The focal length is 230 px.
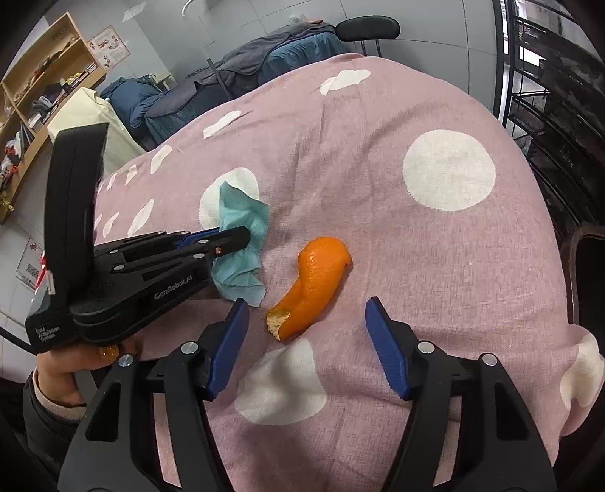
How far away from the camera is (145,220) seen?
277 millimetres

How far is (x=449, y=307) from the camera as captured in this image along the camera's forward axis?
9.5 centimetres

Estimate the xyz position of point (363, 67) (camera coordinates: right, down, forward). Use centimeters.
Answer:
(7.1, -22.1, 22.3)

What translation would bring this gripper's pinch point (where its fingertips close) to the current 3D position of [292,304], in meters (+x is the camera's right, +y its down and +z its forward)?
(-0.011, 0.004, 0.025)

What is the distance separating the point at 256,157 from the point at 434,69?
1.124 meters

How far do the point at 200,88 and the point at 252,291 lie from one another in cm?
96.3

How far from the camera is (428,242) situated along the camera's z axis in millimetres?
120

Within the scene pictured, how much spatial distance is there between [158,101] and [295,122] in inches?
79.35

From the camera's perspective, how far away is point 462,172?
0.120 meters

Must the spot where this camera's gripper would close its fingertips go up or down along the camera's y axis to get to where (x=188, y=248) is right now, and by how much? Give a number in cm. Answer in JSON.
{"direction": "up", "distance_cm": 3.4}

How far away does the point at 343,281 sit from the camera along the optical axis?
0.156m

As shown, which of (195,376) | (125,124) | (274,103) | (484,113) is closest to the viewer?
(195,376)

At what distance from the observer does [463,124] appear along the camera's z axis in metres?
0.135

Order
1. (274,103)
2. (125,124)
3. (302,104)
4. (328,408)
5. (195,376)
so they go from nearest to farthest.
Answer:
(195,376)
(328,408)
(302,104)
(274,103)
(125,124)

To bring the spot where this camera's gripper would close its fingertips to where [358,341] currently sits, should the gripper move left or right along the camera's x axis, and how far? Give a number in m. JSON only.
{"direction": "right", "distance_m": 0.024}

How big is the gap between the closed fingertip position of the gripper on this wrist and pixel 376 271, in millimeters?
49

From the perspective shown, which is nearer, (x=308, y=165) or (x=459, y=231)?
(x=459, y=231)

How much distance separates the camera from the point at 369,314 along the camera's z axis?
0.110 m

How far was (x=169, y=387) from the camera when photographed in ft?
0.170

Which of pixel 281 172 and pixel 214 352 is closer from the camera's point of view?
pixel 214 352

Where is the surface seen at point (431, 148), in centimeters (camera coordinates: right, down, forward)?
(8.7, -6.7, 13.6)

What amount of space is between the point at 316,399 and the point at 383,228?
4.36 inches

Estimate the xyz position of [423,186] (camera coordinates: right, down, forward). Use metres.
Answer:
(0.074, -0.037, 0.132)

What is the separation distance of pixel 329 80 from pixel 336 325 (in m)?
0.263

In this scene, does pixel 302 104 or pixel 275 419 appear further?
pixel 302 104

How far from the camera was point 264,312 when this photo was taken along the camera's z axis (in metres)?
0.169

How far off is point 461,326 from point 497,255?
44 mm
